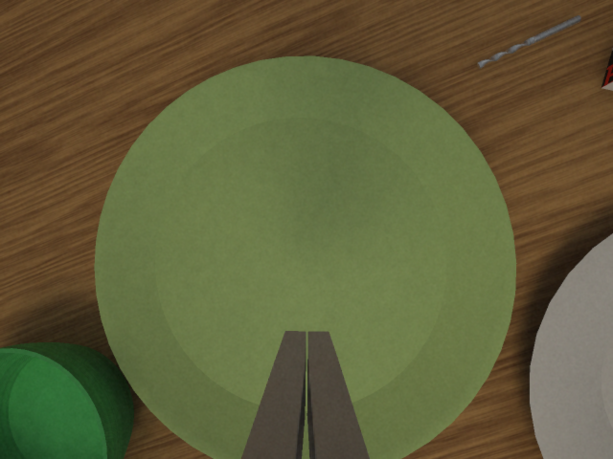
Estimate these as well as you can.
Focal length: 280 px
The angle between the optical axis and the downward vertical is 5 degrees.
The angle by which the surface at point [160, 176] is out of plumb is 65 degrees.
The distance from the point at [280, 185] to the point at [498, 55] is 15.1 cm.
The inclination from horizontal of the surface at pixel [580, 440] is 11 degrees.
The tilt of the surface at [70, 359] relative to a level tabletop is 79 degrees.
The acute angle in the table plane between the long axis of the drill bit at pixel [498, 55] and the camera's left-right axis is 24 degrees.
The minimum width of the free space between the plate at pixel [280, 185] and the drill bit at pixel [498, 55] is 4.3 cm.
